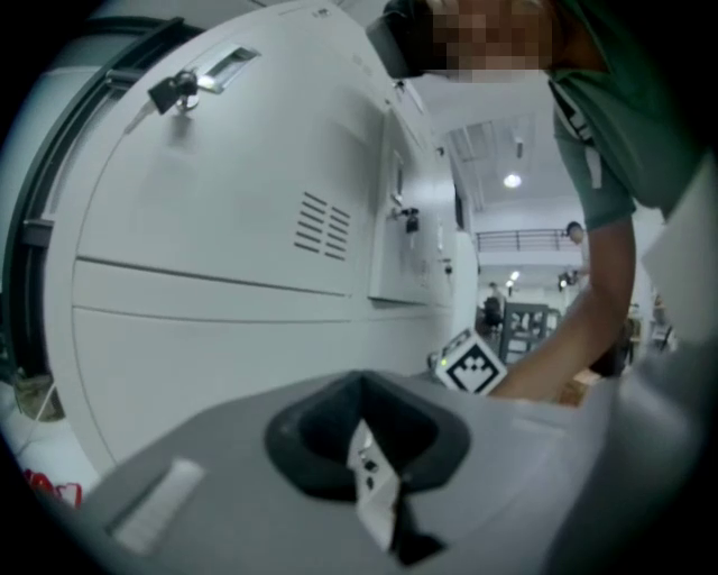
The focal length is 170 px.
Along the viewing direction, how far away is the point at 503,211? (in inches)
About 194.7 in.
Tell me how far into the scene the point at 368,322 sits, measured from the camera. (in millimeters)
Maybe 220 mm.
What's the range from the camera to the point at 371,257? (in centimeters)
That's 22.1 cm.
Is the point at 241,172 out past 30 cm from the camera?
nope
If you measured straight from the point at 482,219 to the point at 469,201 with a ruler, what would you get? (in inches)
About 43.7 in.
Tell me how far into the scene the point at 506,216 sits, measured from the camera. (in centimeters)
487.2 cm or so.
